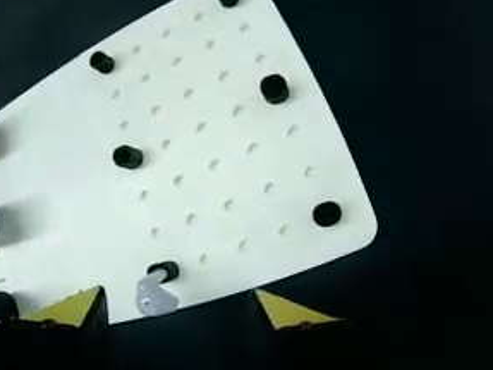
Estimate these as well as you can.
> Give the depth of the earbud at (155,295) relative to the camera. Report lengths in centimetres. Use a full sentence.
The depth of the earbud at (155,295) is 14.0 cm.
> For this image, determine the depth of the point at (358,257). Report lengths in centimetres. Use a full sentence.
The estimated depth of the point at (358,257) from the camera is 16.1 cm.
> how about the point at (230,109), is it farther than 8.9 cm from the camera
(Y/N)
Y
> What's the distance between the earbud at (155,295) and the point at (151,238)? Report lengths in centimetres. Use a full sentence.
The real-world distance between the earbud at (155,295) and the point at (151,238) is approximately 4.2 cm.
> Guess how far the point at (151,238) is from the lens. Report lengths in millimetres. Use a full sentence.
The point at (151,238) appears at a camera distance of 176 mm.
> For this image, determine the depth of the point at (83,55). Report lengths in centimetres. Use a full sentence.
In camera coordinates, the point at (83,55) has a depth of 19.5 cm.
